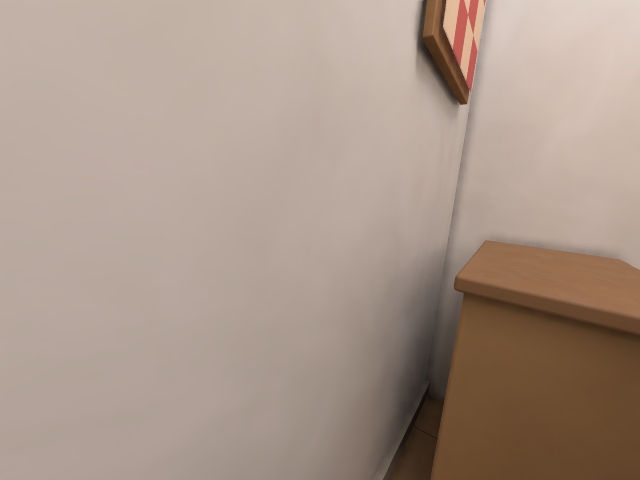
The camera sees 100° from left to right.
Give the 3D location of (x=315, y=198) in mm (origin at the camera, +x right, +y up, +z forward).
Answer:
(-7, 60, 391)

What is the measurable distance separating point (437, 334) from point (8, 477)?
1.470 m

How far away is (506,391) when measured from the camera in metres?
0.605

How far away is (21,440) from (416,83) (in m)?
0.797

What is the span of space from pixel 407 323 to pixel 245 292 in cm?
76.8

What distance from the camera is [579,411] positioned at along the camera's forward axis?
0.535 metres

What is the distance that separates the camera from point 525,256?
878 mm

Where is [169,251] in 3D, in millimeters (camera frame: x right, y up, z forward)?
(-131, -10, 234)

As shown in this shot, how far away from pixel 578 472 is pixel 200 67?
3.062 feet

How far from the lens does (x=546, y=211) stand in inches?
41.98

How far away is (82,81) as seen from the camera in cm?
17.2

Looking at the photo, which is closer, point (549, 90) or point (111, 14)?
point (111, 14)

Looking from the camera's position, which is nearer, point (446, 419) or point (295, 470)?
point (295, 470)

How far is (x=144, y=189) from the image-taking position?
0.691 feet

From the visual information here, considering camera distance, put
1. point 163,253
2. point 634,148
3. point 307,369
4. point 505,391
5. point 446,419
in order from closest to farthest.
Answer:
1. point 163,253
2. point 307,369
3. point 505,391
4. point 446,419
5. point 634,148

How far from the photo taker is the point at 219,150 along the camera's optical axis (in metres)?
0.257

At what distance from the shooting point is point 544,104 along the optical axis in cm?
103.5

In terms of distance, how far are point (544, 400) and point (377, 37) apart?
782 mm

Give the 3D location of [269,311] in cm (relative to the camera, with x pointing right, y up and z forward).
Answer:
(-6.6, -9.3, 35.1)

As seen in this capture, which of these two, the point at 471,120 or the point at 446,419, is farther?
the point at 471,120

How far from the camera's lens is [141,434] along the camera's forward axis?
9.49 inches

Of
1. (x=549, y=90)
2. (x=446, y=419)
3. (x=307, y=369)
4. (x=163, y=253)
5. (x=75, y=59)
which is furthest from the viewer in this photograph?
(x=549, y=90)

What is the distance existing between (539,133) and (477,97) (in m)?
0.286
